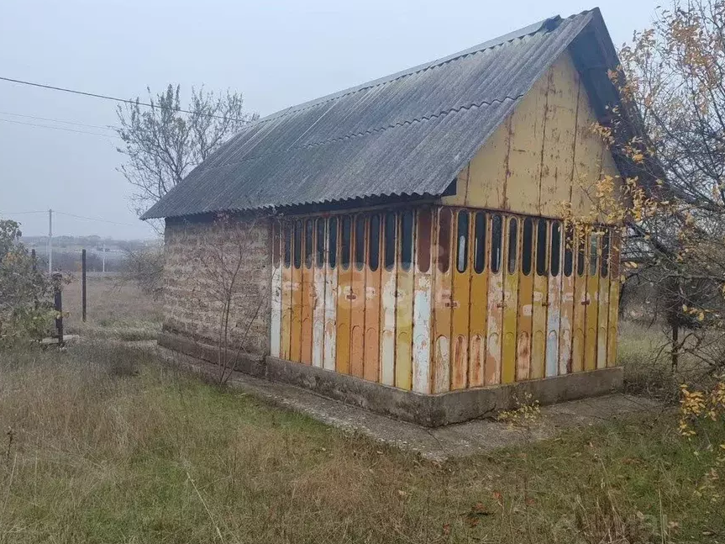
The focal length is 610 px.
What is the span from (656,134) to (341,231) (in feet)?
13.1

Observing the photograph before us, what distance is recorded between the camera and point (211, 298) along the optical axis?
36.8 ft

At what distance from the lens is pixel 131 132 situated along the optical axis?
2489 centimetres

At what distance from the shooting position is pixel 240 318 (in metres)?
10.4

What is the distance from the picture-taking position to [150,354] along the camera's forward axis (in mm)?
11119

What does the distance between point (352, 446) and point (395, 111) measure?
5.50 meters

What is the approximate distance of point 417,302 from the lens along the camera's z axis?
713 cm

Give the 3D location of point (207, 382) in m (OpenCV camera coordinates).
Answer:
(-2.27, 1.62, 8.94)

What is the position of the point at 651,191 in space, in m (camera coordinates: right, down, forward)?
(2.93, -0.81, 6.28)

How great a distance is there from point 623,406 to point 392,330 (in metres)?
3.51

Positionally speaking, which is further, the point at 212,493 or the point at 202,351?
the point at 202,351

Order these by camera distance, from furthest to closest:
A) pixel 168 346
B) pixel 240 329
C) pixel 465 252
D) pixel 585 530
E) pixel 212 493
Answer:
pixel 168 346 > pixel 240 329 > pixel 465 252 > pixel 212 493 > pixel 585 530

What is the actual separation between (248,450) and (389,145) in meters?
4.66

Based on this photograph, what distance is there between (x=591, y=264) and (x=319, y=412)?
15.0 feet

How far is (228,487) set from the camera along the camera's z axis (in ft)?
15.1

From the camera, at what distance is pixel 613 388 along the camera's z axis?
921 centimetres

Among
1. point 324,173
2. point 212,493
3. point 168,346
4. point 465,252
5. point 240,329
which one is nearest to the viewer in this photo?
point 212,493

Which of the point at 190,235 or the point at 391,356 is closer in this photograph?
the point at 391,356

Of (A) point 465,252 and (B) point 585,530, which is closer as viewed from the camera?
(B) point 585,530

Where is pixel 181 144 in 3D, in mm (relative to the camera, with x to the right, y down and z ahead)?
(-7259, -5098, 24509)

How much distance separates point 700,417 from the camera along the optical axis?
714cm

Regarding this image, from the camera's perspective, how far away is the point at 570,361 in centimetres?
863

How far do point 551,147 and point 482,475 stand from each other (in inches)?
184
